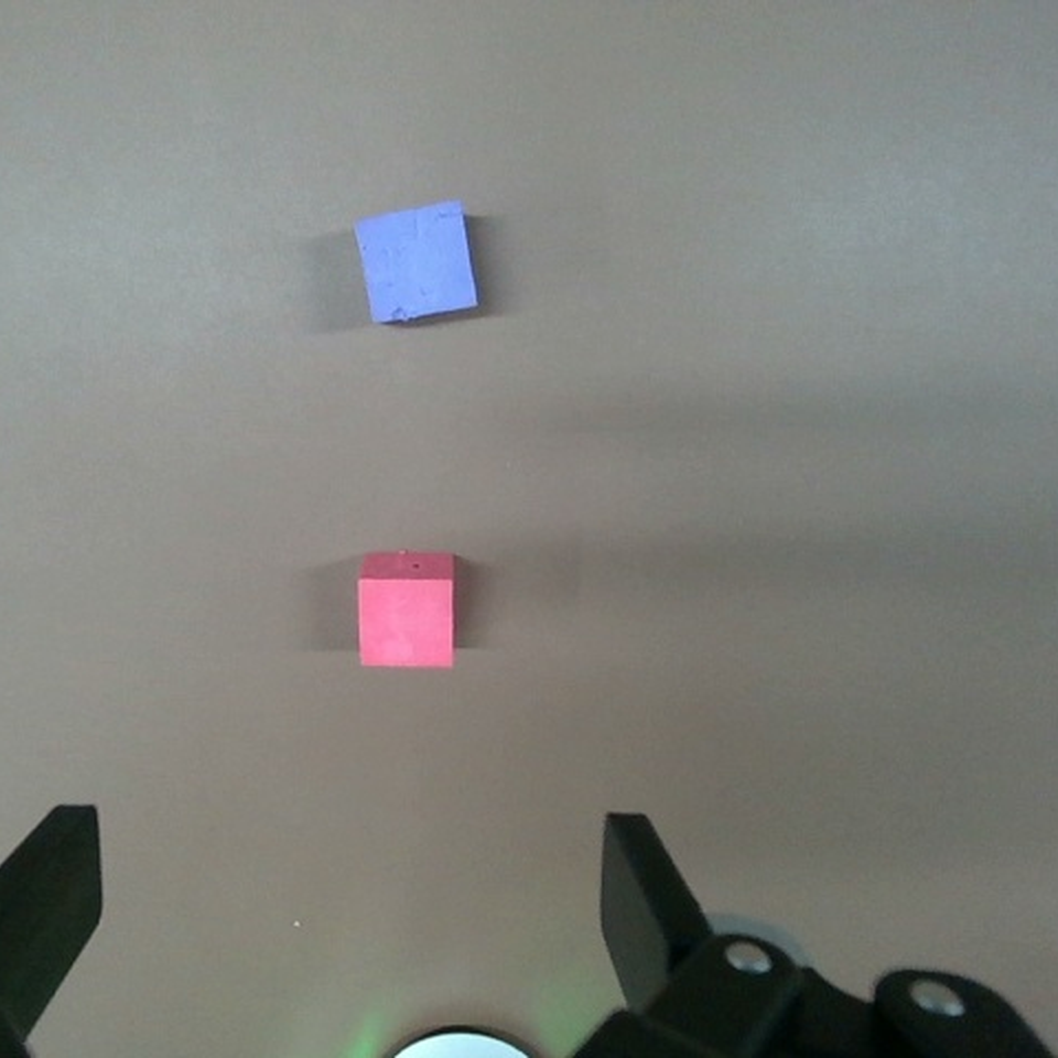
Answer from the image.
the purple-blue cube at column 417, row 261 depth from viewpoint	0.488 meters
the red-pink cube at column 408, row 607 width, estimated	0.061 meters
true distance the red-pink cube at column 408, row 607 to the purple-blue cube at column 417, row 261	0.209 meters
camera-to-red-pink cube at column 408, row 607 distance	0.541 meters
